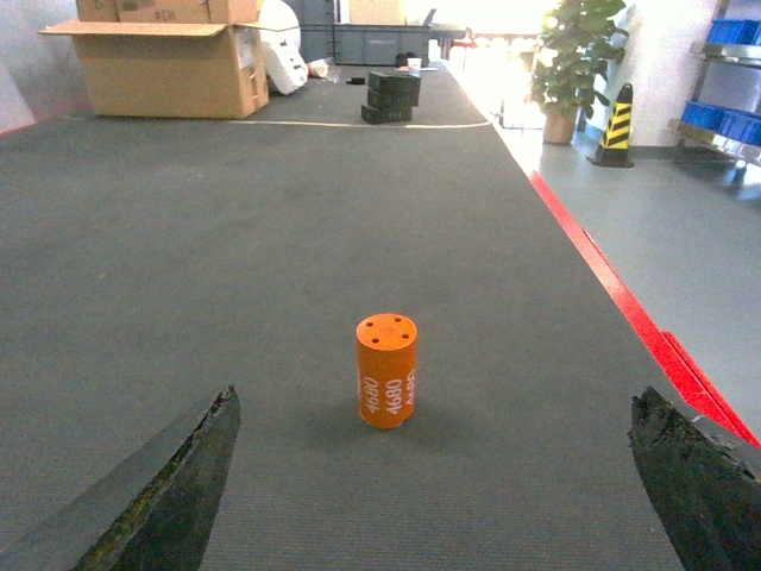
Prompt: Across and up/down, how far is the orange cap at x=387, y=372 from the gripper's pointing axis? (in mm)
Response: left 12 mm, down 150 mm

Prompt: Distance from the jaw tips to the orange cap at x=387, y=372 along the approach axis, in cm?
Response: 19.2 cm

